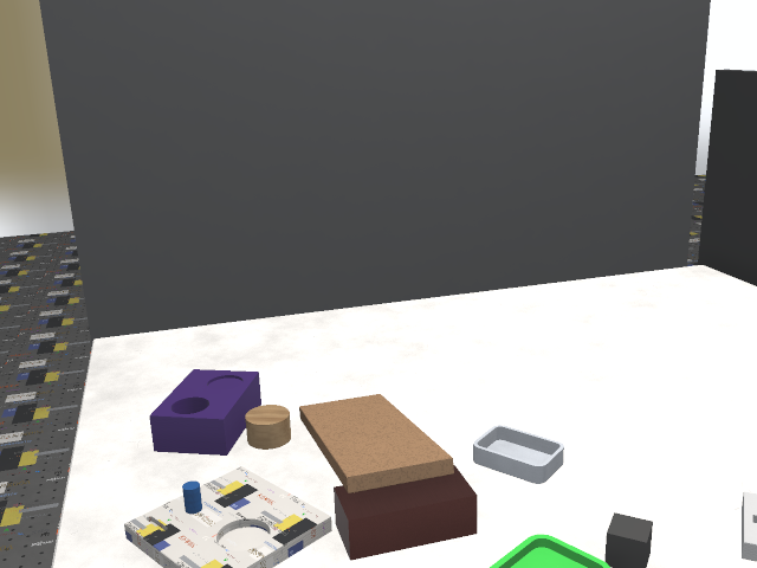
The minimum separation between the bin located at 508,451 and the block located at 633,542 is 0.095 meters.
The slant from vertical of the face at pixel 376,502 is 90 degrees.
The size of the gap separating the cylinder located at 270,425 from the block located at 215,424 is 0.009 meters.
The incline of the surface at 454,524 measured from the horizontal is 90 degrees.
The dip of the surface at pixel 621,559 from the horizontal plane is 90 degrees.
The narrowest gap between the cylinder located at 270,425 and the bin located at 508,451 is 0.182 meters.
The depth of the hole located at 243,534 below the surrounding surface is 0.008 meters.
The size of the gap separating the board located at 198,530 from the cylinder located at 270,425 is 0.055 meters.
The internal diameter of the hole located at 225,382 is 0.037 meters.
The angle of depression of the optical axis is 18 degrees.
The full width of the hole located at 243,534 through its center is 0.042 meters.
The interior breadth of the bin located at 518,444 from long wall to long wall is 0.044 meters.
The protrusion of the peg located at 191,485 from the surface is 0.022 meters.
